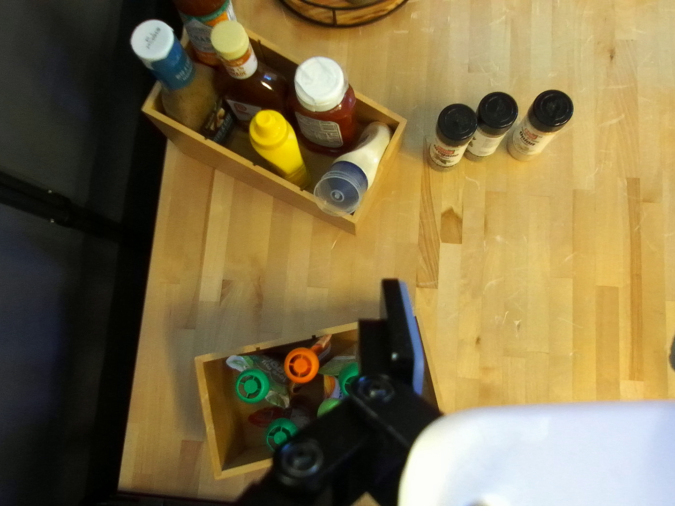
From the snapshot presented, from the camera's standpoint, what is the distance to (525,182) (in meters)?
0.650

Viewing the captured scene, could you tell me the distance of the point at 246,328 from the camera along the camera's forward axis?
636mm

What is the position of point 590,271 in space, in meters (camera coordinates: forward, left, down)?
(0.624, -0.320, 0.024)

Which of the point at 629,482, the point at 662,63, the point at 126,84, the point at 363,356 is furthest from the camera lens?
the point at 126,84

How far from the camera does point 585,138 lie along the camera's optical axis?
656mm

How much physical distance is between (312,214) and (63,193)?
0.382 metres

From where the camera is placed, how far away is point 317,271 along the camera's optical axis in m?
0.644

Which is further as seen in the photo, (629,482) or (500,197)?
(500,197)

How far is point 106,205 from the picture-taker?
2.740 ft

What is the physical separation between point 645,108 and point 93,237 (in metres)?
0.824

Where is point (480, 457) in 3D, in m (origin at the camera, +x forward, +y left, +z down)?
(0.073, -0.021, 0.030)

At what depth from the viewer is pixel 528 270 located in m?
0.628

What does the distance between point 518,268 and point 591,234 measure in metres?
0.104

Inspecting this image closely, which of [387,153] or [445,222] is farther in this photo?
[445,222]

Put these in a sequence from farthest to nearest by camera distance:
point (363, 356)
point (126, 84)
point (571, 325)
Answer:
1. point (126, 84)
2. point (571, 325)
3. point (363, 356)

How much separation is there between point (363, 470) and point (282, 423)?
39.4 centimetres

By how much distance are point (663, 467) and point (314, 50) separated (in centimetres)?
71.1

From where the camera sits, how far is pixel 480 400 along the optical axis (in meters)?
0.601

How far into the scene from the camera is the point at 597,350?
1.984 feet

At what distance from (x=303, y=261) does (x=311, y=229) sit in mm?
43

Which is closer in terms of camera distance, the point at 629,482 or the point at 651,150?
the point at 629,482

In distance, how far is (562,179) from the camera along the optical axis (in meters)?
0.648

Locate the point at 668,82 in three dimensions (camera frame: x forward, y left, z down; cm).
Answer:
(66.4, -44.2, -22.8)
